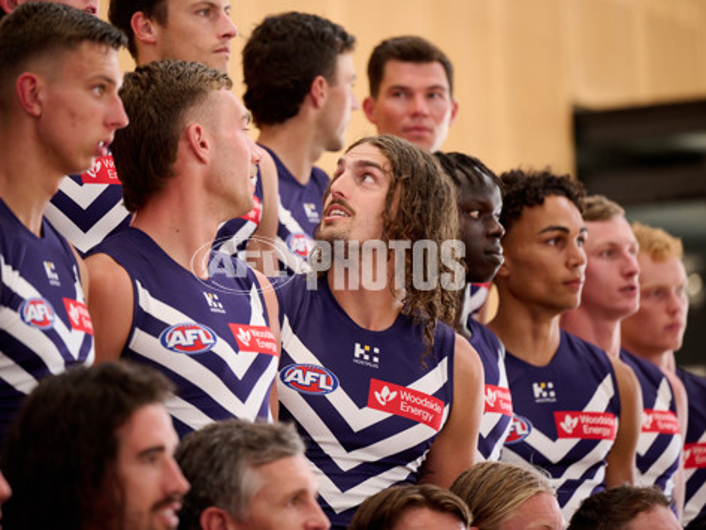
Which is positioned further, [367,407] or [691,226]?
[691,226]

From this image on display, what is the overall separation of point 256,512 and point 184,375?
853 millimetres

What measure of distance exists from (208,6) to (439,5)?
6955mm

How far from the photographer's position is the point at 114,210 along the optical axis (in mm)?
6268

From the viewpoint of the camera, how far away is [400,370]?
625cm

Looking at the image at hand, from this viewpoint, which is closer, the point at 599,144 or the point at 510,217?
the point at 510,217

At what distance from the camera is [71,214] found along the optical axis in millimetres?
6162

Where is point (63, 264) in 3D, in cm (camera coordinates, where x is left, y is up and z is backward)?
(59, 0, -496)

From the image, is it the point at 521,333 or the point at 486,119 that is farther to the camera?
the point at 486,119

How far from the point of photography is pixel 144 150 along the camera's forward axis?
225 inches

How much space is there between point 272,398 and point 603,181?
10.7 metres

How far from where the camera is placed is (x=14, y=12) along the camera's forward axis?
503 cm

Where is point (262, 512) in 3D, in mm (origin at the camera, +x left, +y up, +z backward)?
(167, -456, -4491)

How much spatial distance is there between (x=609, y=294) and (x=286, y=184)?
1.52 meters

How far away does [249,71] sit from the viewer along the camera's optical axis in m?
8.43

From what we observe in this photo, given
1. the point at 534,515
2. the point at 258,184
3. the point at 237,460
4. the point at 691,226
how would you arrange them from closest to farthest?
1. the point at 237,460
2. the point at 534,515
3. the point at 258,184
4. the point at 691,226

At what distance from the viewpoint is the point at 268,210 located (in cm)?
735

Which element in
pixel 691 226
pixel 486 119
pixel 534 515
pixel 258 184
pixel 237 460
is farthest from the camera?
pixel 691 226

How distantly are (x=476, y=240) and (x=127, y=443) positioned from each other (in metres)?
3.38

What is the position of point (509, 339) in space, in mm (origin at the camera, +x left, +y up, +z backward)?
(-510, -242, -7958)

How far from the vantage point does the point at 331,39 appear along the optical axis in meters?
8.42

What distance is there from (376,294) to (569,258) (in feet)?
5.33

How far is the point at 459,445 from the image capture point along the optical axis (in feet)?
20.9
